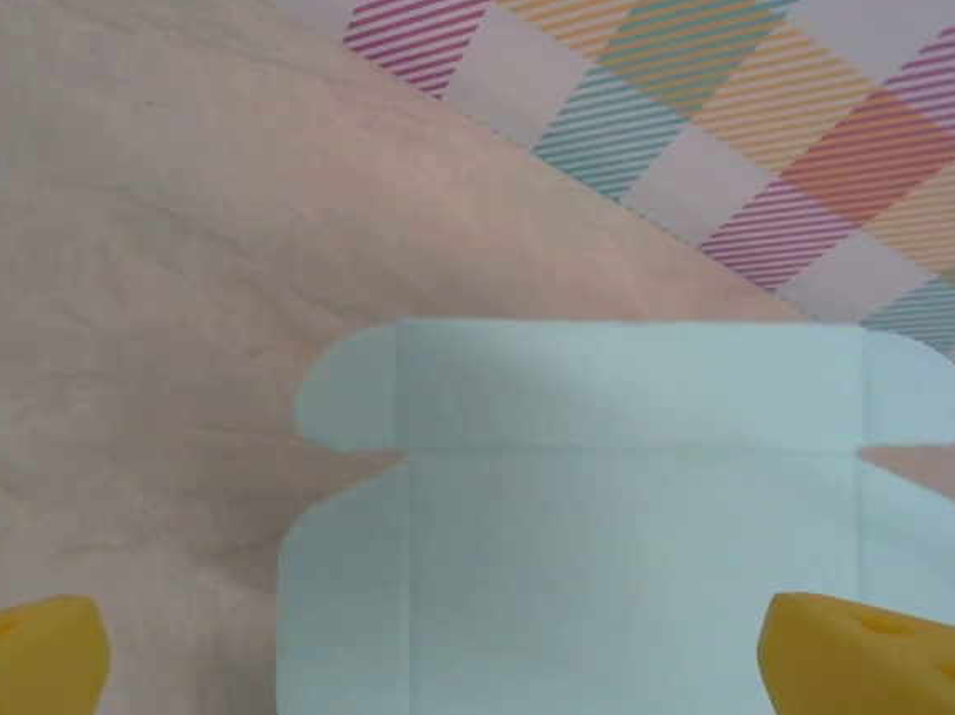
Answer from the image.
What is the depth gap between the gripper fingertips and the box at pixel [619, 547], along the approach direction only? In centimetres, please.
9.1cm forward.
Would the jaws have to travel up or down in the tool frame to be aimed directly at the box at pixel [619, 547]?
Move the gripper down.
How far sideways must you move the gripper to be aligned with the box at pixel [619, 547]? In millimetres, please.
About 59mm to the right.
